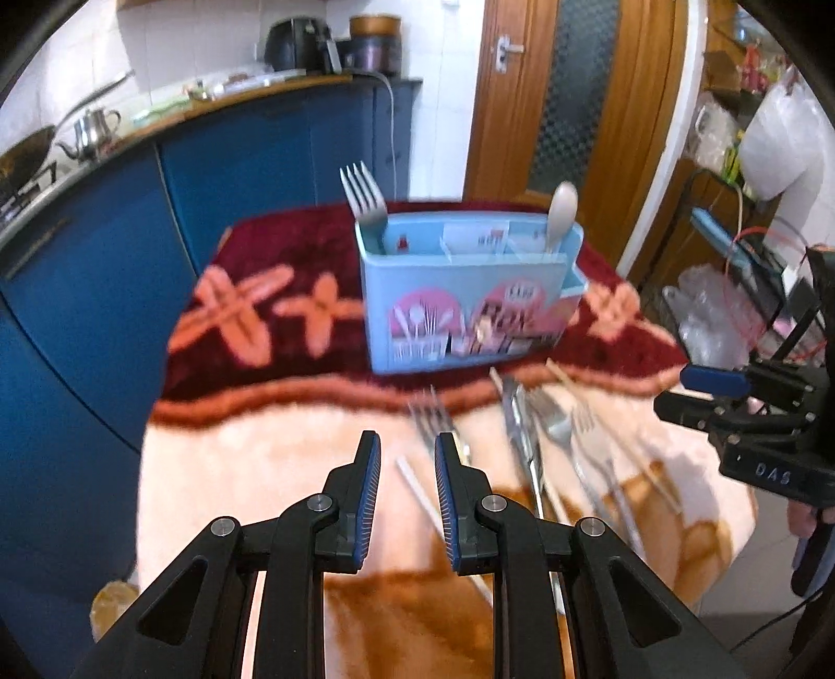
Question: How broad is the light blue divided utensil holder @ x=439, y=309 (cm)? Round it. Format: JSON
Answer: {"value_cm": 13}

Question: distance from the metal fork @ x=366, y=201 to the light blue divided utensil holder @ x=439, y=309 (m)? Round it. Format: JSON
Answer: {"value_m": 0.09}

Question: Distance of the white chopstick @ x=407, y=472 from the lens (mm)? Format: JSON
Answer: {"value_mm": 210}

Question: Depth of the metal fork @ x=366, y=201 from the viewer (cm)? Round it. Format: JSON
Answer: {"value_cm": 21}

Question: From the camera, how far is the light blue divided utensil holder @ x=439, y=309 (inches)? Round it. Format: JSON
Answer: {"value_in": 9}

